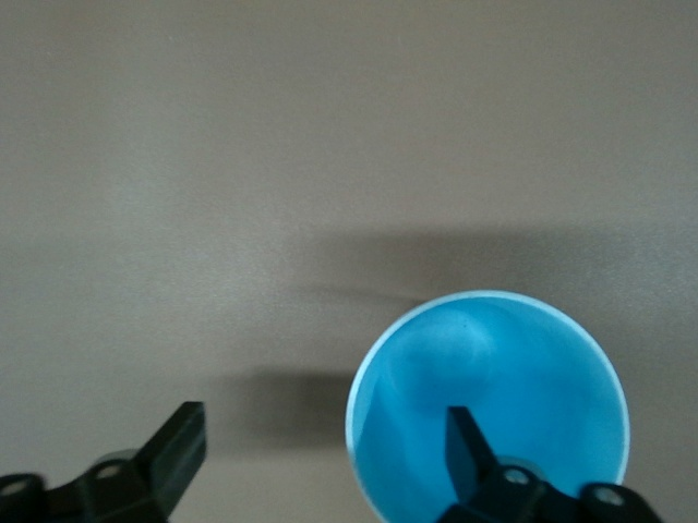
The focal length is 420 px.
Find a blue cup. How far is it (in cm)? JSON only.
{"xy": [500, 354], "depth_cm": 18.8}
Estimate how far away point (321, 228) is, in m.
0.201
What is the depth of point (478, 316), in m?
0.190
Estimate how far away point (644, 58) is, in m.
0.195
